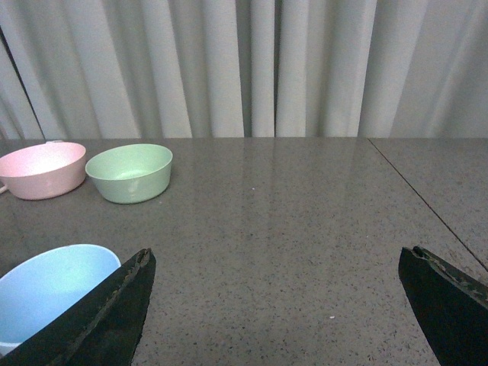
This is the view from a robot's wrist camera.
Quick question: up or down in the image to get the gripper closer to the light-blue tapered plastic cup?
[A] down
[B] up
[A]
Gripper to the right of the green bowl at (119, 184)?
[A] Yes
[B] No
[A]
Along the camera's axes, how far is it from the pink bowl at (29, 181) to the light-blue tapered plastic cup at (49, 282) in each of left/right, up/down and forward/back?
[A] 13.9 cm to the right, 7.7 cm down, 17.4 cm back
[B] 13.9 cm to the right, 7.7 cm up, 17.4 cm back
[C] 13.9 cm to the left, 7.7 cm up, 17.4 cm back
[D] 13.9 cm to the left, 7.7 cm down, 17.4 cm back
[A]
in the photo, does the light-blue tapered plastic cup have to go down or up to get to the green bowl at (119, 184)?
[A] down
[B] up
[B]
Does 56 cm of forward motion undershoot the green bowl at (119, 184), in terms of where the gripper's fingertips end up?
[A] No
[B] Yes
[A]
